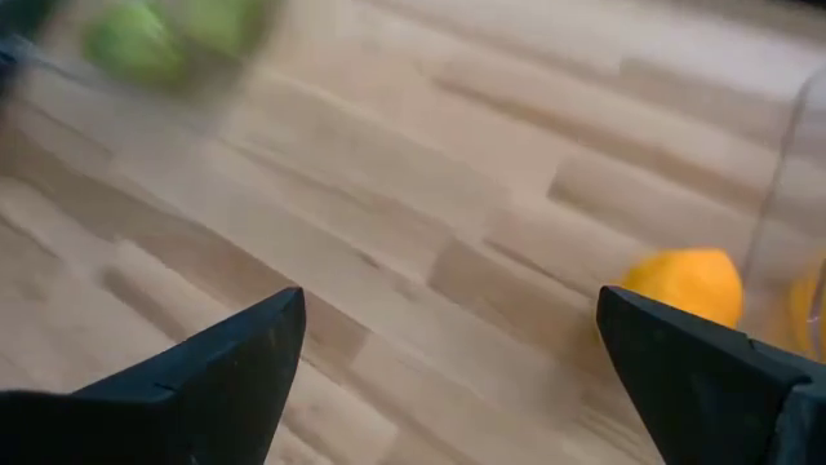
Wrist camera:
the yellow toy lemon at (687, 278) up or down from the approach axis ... down
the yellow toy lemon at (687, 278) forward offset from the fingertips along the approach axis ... 0.098 m
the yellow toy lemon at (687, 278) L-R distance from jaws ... 0.127 m right
